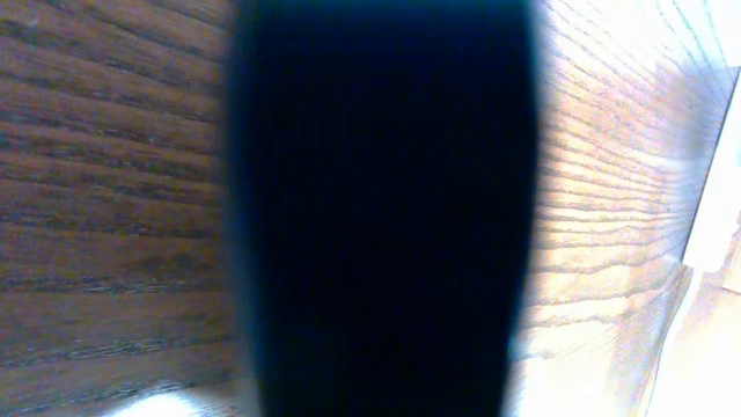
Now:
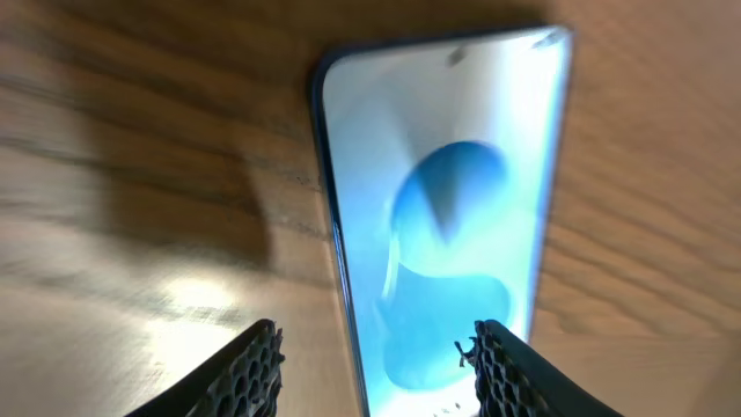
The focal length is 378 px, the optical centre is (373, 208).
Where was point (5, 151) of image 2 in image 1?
out of view
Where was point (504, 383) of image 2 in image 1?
on the gripper
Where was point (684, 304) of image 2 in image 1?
[570, 318]
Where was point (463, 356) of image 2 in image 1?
out of view
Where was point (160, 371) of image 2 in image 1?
out of view
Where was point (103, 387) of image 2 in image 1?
out of view
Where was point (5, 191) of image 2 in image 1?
out of view
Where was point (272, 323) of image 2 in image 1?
moved
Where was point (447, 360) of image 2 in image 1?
out of view
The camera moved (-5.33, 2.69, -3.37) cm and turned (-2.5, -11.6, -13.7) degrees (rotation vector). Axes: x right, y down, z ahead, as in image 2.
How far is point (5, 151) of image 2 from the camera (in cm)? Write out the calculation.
Match in image 1: out of view, so can't triangulate
Depth ≈ 7.2 cm
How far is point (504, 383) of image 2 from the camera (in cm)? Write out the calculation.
Match in image 1: it moves with the camera, so can't triangulate
Depth ≈ 7.4 cm
